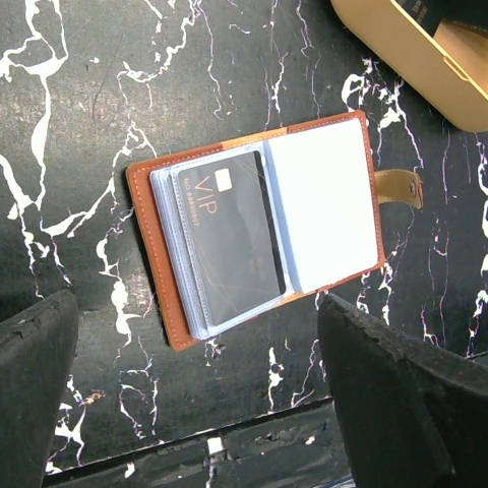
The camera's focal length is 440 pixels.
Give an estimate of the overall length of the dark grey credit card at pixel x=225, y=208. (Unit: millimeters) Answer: ~85 mm
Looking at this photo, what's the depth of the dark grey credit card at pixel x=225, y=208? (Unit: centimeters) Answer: ~23 cm
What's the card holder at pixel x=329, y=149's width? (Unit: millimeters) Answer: ~99 mm
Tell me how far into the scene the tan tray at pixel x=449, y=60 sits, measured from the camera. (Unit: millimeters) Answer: ~258 mm
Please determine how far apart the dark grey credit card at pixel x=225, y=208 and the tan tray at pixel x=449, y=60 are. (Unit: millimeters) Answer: ~164 mm
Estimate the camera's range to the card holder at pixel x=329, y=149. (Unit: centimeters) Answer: ~26 cm
